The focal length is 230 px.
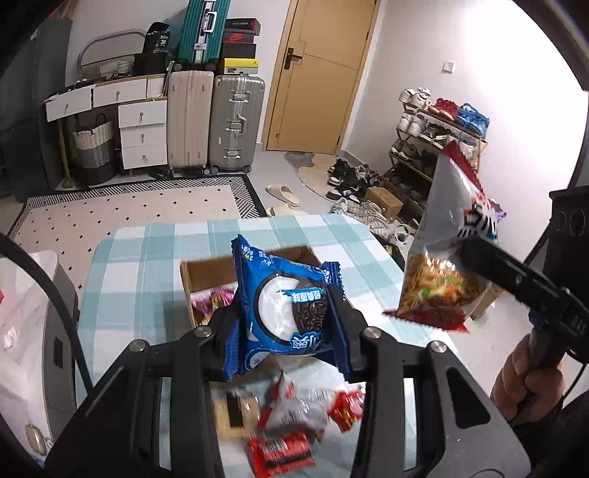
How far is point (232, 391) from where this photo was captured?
0.293m

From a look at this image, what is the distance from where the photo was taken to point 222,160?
187.7cm

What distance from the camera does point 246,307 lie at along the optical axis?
0.089 meters

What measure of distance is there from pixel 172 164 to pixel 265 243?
5.195 feet

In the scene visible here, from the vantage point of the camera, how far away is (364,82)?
243.1cm

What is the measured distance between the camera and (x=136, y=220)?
130.0cm

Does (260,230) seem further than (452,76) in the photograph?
No

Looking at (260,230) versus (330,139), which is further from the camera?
(330,139)

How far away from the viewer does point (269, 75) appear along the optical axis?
6.528ft

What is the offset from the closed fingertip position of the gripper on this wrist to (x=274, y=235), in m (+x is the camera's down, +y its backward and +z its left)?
(-0.024, -0.510, 0.040)

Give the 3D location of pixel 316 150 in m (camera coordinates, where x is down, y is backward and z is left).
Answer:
(-1.084, -2.871, -0.372)

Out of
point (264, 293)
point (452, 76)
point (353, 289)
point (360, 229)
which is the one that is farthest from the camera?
point (452, 76)

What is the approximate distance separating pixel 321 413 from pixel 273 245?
1.406 ft

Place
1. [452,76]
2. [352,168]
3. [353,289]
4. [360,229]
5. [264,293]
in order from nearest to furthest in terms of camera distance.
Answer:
[264,293]
[353,289]
[360,229]
[452,76]
[352,168]

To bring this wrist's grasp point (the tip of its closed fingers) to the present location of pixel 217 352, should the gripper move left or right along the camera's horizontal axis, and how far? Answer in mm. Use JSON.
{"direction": "left", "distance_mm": 24}

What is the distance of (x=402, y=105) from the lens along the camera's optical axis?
204.4cm

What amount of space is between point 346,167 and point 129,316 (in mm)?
2535

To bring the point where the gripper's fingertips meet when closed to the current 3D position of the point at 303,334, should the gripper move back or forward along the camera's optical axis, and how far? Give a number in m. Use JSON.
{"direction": "back", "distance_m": 0.041}

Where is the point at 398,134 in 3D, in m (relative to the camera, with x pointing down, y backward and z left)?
(-0.977, -1.929, -1.096)

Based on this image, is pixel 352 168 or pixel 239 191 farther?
pixel 352 168

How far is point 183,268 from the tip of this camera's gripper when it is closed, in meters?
0.283

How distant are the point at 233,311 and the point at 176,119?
1886 millimetres

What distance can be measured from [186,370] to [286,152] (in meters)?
2.900

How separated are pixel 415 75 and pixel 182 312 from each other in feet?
9.264

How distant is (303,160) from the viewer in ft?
8.765

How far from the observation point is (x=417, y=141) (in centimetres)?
181.9

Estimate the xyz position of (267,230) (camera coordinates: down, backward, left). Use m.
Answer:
(-0.003, -0.652, 0.061)
